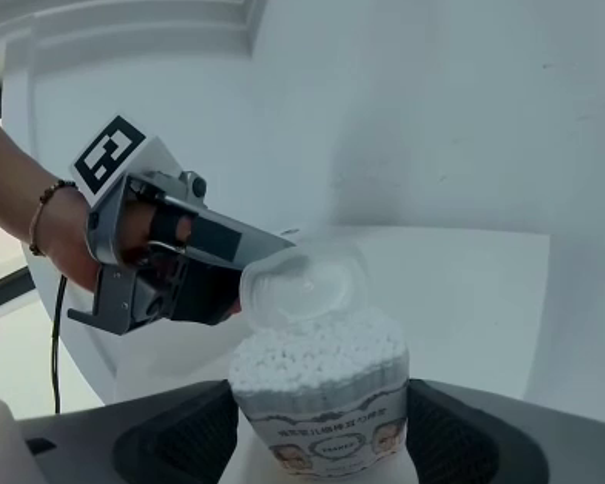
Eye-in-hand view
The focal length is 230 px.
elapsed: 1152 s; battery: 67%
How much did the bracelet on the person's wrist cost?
I can't tell the bracelet's price from the photo.
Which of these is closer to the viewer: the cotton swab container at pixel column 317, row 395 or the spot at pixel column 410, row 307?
the cotton swab container at pixel column 317, row 395
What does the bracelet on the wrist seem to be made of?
It seems to be made of beads strung together.
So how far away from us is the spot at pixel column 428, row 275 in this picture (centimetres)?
28.4 centimetres
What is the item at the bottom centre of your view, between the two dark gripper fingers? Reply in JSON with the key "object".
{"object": "container of cotton swabs"}
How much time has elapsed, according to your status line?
1152 s
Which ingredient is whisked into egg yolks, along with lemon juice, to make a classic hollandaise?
Melted butter
